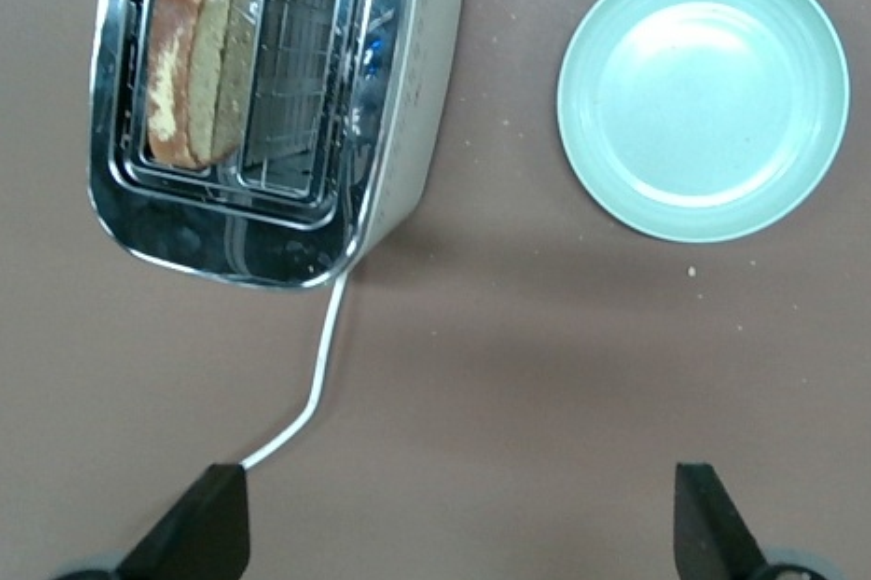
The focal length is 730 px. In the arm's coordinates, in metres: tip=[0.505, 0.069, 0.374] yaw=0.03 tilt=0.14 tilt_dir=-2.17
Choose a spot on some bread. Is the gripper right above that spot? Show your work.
Bread: pixel (202, 30)
Spot straight below the gripper: (538, 185)
Gap right in the image ≈ -0.138 m
Gap up in the image ≈ 0.109 m
Image right, in the arm's axes = (cos(yaw), sin(yaw)) = (cos(0.03), sin(0.03)) = (1.000, 0.030)
Image up, in the arm's axes = (-sin(yaw), cos(yaw)) = (-0.030, 1.000)
Move = gap right * image right + gap up * image up = -0.138 * (1.000, 0.030) + 0.109 * (-0.030, 1.000) = (-0.141, 0.105) m
Target = tip + move = (0.505, 0.069) + (-0.141, 0.105) = (0.364, 0.174) m
Distance to move = sqrt((-0.141)^2 + 0.105^2) = 0.176 m
Lined up (within 0.02 m)? 0.176 >= 0.02, so no
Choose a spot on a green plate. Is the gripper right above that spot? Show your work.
Green plate: pixel (704, 90)
Spot straight below the gripper: (538, 185)
Gap right in the image ≈ 0.119 m
Gap up in the image ≈ 0.068 m
Image right, in the arm's axes = (cos(yaw), sin(yaw)) = (cos(0.03), sin(0.03)) = (1.000, 0.030)
Image up, in the arm's axes = (-sin(yaw), cos(yaw)) = (-0.030, 1.000)
Move = gap right * image right + gap up * image up = 0.119 * (1.000, 0.030) + 0.068 * (-0.030, 1.000) = (0.117, 0.072) m
Target = tip + move = (0.505, 0.069) + (0.117, 0.072) = (0.622, 0.141) m
Distance to move = sqrt(0.117^2 + 0.072^2) = 0.137 m
Lined up (within 0.02 m)? 0.137 >= 0.02, so no
